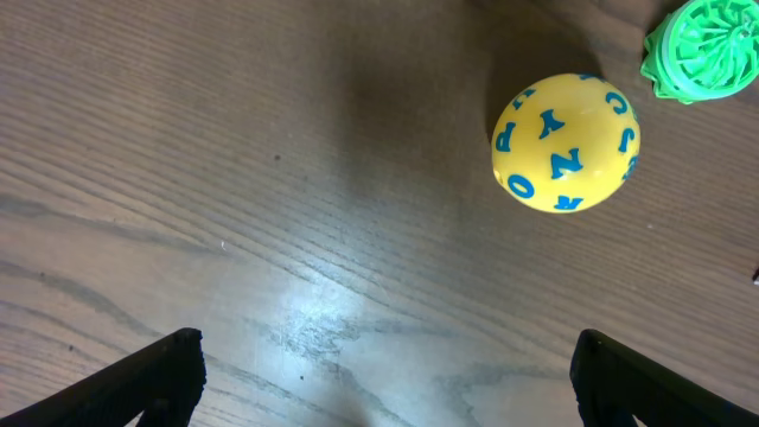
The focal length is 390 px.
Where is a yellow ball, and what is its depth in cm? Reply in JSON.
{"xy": [565, 144], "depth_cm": 16.1}
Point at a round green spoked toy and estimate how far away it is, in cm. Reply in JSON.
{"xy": [702, 45], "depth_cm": 19.2}
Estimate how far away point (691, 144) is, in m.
0.22
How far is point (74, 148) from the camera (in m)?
0.23
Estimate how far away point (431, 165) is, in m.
0.22
